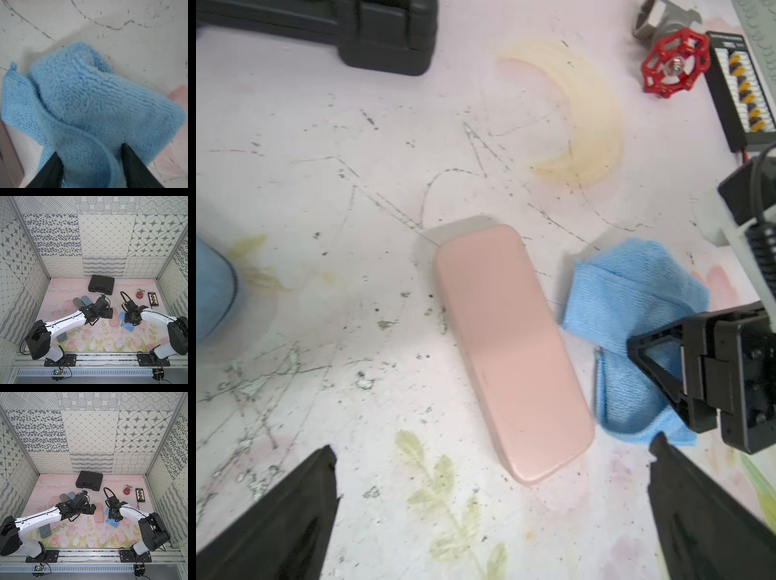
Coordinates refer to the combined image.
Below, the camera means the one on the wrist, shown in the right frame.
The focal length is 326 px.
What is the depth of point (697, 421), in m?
0.20
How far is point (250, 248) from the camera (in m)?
0.21
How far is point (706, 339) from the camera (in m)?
0.19
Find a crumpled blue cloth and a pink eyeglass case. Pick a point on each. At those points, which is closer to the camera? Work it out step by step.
Crumpled blue cloth: at (634, 297), depth ~ 28.0 cm
Pink eyeglass case: at (514, 352), depth ~ 22.4 cm
Compare the depths: 22.4 < 28.0
Closer: pink eyeglass case
